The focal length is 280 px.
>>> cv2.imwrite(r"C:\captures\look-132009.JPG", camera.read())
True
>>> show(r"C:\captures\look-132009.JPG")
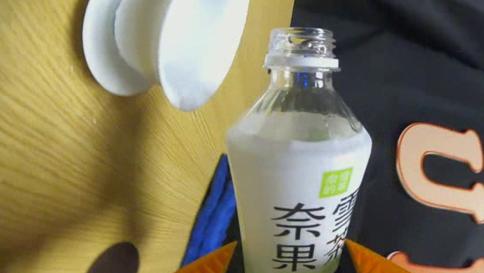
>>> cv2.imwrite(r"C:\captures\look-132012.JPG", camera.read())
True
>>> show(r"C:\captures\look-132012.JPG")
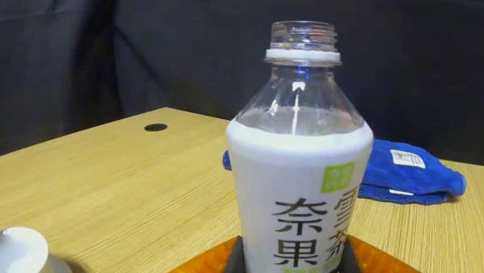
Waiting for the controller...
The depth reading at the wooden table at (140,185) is 34.1 cm.
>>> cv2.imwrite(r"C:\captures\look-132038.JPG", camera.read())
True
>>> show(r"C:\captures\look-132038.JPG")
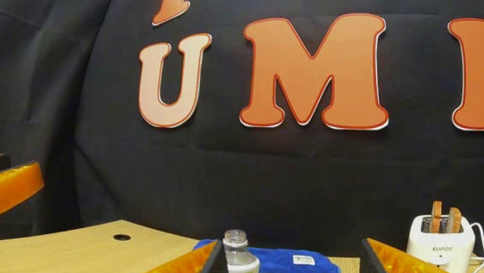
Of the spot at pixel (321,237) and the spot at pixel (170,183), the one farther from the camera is the spot at pixel (170,183).
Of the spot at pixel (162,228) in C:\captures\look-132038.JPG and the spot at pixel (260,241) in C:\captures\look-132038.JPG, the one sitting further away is the spot at pixel (162,228) in C:\captures\look-132038.JPG.
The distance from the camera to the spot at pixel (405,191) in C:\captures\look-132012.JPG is 28.5 cm.
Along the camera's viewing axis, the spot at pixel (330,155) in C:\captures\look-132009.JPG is 7.7 cm out.
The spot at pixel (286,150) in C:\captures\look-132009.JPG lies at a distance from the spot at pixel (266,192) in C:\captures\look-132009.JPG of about 1.8 cm.
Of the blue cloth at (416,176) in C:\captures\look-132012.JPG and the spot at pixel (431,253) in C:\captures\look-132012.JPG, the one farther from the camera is the blue cloth at (416,176) in C:\captures\look-132012.JPG.
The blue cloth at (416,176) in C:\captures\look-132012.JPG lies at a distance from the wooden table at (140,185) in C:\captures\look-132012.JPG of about 35.6 cm.
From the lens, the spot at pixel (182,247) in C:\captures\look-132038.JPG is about 67.6 cm away.
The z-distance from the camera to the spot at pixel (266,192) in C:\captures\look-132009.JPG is 8.6 cm.
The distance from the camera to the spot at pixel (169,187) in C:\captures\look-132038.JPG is 75.3 cm.
